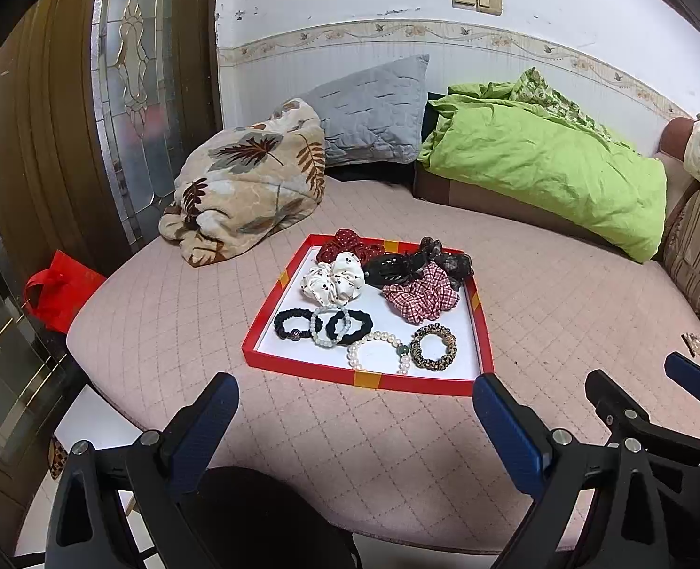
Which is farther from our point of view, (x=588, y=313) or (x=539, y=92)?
(x=539, y=92)

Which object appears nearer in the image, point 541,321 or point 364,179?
point 541,321

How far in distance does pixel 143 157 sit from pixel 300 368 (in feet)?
3.239

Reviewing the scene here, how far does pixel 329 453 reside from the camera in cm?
23.0

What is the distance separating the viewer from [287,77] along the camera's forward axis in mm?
927

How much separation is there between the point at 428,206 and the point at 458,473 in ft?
2.033

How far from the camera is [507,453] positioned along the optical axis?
7.3cm

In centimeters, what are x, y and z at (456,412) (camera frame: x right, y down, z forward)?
(10.5, 12.6, 25.3)

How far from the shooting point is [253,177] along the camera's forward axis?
491mm

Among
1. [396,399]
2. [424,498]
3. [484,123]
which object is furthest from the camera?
[484,123]

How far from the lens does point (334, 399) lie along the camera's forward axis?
0.881ft

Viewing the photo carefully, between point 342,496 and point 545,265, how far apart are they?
53.1 centimetres

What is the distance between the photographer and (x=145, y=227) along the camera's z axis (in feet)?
2.761

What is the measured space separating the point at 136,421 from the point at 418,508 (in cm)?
32.4

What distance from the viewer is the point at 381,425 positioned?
24.7cm

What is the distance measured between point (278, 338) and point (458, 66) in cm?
99.6

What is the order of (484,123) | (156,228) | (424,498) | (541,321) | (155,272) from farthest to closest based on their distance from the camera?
(156,228) > (484,123) > (155,272) > (541,321) > (424,498)

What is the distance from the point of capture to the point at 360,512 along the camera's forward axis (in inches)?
7.53

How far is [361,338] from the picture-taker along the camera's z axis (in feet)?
1.037

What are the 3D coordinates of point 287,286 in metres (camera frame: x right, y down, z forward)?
(-0.088, 0.002, 0.403)

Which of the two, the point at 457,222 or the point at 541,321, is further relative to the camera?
the point at 457,222

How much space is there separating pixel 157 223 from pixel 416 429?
1086mm

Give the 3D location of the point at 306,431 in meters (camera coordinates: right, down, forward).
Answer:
(-0.041, 0.137, 0.244)
